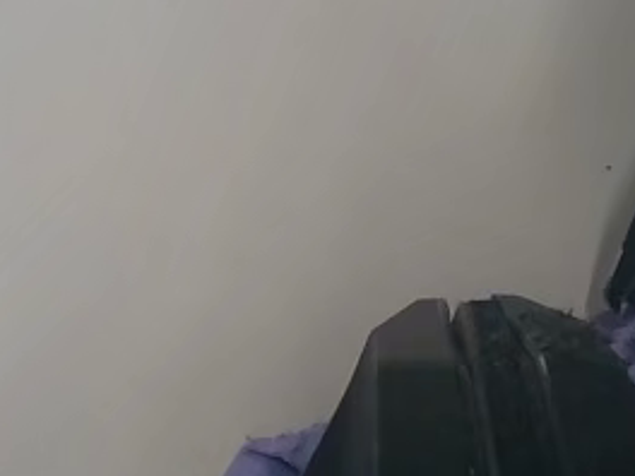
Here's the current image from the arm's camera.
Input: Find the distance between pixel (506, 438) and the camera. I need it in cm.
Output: 6.4 centimeters
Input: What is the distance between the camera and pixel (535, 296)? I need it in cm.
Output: 11.2 centimeters
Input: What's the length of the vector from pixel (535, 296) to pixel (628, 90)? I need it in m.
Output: 0.034 meters
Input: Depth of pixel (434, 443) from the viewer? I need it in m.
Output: 0.063 meters
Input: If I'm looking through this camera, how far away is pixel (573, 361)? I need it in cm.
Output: 7.9 centimeters
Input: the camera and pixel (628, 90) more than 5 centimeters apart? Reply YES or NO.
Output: YES
